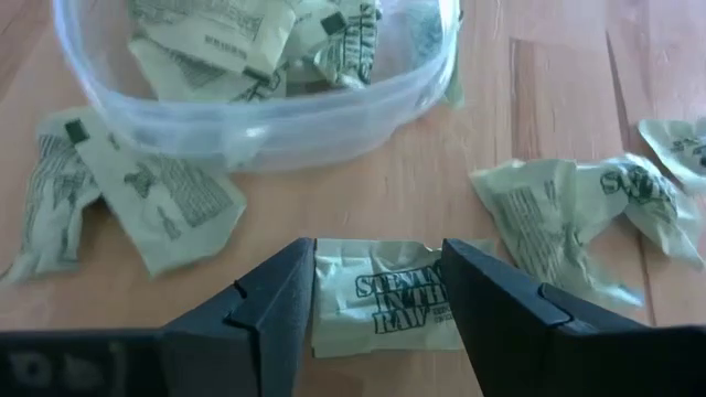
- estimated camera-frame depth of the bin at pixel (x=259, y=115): 7.5 centimetres
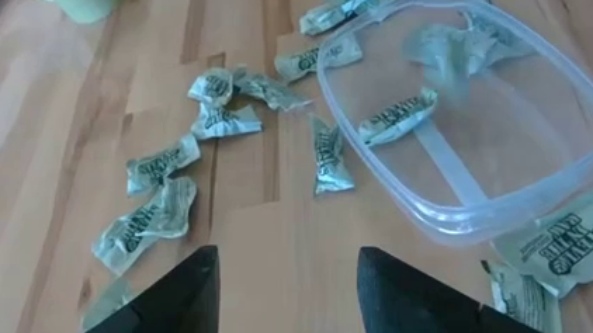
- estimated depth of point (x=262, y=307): 23.0 centimetres
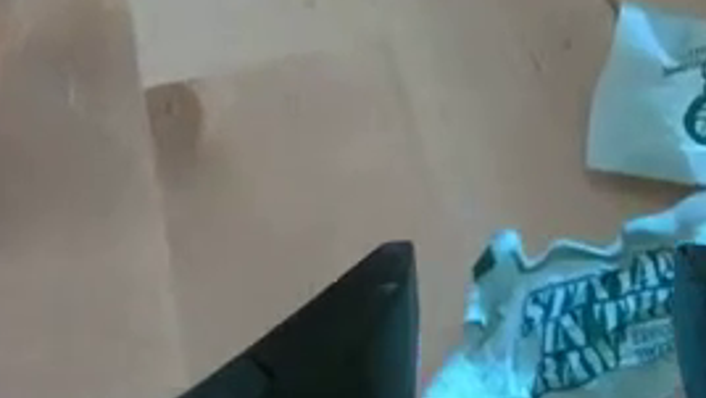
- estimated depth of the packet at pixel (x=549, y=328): 12.1 centimetres
